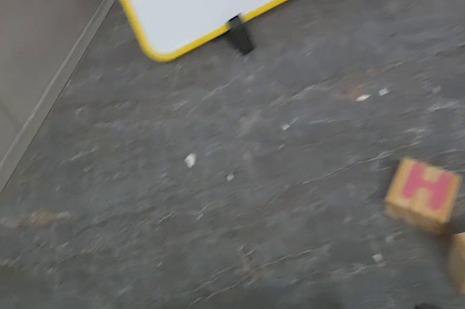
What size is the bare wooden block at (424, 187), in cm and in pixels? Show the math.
Physical span ~ 3.3 cm
Opposite edges: (412, 223), (432, 166)
Span in the image = sqrt((432 - 412)**2 + (223 - 166)**2) = 60 px
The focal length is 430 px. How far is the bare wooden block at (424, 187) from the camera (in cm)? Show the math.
Distance from the camera = focal length * physical span / span in the image = 430 * 3.3 / 60 = 23.6 cm
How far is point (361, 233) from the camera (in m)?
0.239
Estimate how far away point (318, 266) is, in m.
0.233
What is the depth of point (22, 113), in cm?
46.1
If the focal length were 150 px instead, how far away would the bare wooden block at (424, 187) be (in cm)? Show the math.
Distance from the camera = focal length * physical span / span in the image = 150 * 3.3 / 60 = 8.2 cm
